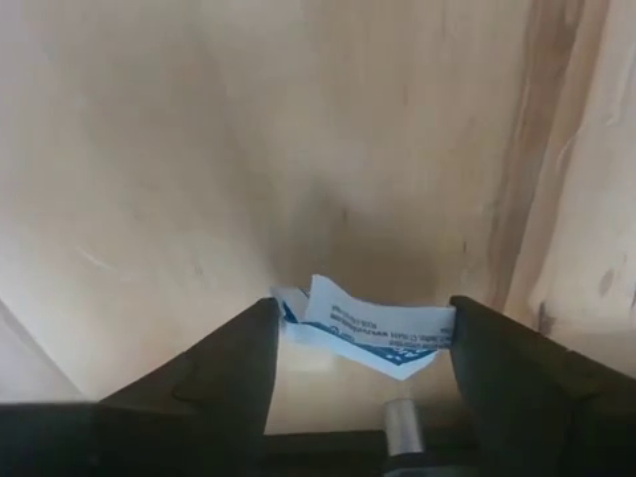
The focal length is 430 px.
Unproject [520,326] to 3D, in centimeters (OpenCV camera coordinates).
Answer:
(4.1, 1.8, 8.7)

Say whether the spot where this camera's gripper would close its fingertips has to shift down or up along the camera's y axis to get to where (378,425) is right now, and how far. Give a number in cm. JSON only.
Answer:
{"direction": "down", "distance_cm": 5.3}

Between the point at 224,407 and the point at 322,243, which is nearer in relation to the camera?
the point at 224,407

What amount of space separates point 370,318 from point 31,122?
0.279ft

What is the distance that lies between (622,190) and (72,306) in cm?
14.3

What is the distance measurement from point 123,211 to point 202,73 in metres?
0.039

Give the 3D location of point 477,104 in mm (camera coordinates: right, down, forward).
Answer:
(30, -26, 81)

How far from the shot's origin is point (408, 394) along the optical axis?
0.487 ft

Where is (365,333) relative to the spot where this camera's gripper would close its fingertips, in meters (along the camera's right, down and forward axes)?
(-0.001, 0.005, 0.002)

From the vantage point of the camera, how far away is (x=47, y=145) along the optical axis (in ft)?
0.291

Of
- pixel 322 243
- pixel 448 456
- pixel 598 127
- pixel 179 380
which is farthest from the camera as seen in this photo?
pixel 448 456

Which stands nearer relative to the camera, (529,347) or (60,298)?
(529,347)

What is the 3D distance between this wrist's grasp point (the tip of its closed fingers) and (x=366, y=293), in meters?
0.009

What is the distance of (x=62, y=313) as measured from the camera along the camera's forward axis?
0.409 feet

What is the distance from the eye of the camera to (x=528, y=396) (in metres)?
0.071

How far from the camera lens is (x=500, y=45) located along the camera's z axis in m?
0.074

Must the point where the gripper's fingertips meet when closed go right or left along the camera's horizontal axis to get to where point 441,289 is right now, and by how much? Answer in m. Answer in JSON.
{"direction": "right", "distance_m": 0.020}

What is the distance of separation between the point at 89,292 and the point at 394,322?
0.271 feet

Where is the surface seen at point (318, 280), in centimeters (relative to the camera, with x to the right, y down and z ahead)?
(0.0, 1.0, 10.4)

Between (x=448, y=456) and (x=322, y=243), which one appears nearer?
(x=322, y=243)

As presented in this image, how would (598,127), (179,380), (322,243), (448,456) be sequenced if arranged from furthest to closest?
(448,456) → (322,243) → (598,127) → (179,380)

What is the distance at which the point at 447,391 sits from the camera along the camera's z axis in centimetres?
14.7

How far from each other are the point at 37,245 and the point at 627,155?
0.136 m

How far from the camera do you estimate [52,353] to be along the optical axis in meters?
0.138

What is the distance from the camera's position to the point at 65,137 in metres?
0.087

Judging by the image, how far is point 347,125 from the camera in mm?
85
